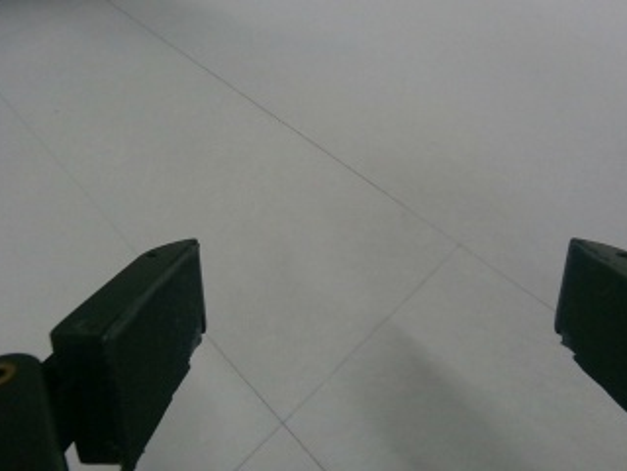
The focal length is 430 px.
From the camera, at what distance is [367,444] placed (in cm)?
13.1

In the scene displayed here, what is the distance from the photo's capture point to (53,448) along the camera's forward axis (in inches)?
2.02

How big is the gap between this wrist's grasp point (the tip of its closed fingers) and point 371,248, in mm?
60

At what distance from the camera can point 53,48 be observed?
0.274 metres

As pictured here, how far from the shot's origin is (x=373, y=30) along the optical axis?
0.257 metres

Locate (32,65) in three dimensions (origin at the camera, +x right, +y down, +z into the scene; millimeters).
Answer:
(-168, -102, 264)

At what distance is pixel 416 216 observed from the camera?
17.8 cm

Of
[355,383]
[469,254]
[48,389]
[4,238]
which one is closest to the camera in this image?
[48,389]

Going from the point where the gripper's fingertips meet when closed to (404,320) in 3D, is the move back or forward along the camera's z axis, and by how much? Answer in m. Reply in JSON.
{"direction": "forward", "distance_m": 0.041}

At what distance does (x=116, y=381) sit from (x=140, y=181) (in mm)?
155

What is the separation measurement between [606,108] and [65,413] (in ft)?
0.807

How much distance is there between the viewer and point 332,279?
16.5cm

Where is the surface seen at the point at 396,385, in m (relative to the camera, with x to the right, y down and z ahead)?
(0.028, 0.050, 0.140)

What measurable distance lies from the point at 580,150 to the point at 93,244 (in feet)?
0.726

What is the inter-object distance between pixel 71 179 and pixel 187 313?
155 mm

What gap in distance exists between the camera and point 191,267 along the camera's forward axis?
0.090m

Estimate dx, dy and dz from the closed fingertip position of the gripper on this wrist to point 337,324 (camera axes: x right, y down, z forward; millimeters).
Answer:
(-7, 26, 43)

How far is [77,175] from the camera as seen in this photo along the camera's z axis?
8.21 inches

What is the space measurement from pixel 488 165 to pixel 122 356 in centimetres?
17.2

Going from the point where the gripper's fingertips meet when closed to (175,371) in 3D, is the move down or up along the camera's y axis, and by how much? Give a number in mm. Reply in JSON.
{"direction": "down", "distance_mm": 20}

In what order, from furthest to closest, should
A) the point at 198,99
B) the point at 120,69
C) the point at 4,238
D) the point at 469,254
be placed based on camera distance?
1. the point at 120,69
2. the point at 198,99
3. the point at 4,238
4. the point at 469,254

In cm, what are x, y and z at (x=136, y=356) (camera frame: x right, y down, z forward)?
(-2.8, 1.9, 7.0)

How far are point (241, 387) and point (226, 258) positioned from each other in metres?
0.053

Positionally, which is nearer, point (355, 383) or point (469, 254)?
point (355, 383)

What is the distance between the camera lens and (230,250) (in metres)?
0.177

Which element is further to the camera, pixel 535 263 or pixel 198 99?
pixel 198 99

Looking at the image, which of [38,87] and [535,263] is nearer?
[535,263]
